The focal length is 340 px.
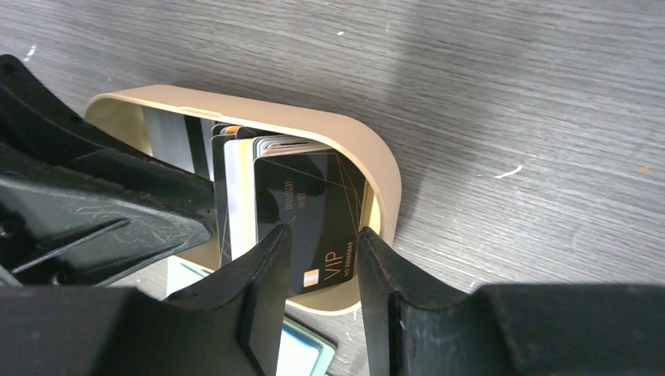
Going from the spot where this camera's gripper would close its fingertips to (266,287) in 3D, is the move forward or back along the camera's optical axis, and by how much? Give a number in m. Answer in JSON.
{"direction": "back", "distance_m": 0.061}

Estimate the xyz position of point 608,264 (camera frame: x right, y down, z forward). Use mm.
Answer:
(128, 33, 153)

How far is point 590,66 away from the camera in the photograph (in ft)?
0.414

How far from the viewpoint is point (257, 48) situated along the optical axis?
0.178 m

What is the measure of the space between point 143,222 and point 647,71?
0.666 feet

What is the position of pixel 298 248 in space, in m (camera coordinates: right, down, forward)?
(-0.014, 0.027, 0.162)

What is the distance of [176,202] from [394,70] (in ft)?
0.411

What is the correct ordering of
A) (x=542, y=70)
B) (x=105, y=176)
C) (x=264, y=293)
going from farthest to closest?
1. (x=105, y=176)
2. (x=542, y=70)
3. (x=264, y=293)

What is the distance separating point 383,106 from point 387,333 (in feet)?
0.394

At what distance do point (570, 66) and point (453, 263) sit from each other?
107 mm

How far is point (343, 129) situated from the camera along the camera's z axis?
0.491ft

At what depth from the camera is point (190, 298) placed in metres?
0.071

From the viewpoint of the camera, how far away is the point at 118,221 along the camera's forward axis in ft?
0.469

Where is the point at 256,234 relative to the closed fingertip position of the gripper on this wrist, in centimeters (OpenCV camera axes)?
(-3.0, 0.1, 0.7)

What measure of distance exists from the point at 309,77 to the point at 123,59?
0.136 metres

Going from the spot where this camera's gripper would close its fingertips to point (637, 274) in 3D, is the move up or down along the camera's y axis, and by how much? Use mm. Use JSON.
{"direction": "down", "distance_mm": 19}

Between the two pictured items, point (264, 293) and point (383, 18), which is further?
point (383, 18)

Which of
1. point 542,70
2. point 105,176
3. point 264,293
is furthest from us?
point 105,176

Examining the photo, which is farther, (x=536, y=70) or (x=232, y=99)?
(x=232, y=99)

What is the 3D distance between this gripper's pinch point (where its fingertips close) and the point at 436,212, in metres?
0.065

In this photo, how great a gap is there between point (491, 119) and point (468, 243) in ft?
0.215

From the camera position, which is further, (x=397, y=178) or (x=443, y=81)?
(x=397, y=178)

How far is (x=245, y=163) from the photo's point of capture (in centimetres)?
14.7

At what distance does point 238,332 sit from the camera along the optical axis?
0.061 m

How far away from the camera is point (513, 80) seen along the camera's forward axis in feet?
0.453

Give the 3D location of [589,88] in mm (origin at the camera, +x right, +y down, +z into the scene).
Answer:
(100, -40, 129)

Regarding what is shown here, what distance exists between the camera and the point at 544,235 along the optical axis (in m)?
0.159
